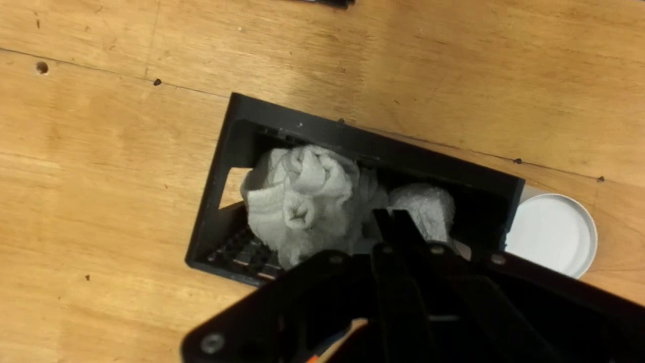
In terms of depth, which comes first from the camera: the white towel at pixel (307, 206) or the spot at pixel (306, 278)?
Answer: spot at pixel (306, 278)
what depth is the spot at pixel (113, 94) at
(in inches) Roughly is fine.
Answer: 11
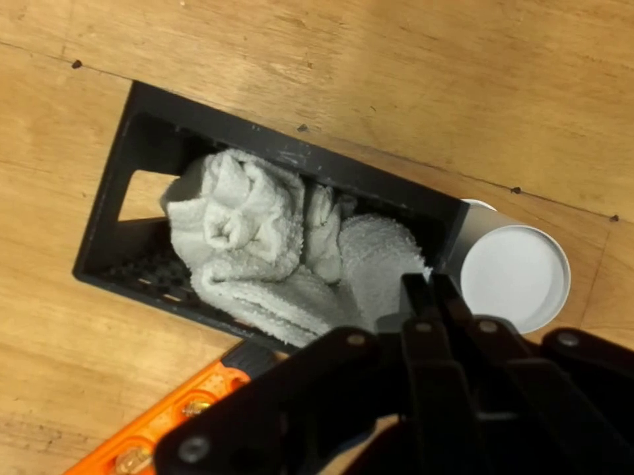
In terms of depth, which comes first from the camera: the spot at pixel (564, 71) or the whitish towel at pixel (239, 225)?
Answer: whitish towel at pixel (239, 225)
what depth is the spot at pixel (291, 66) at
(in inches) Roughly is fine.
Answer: 12
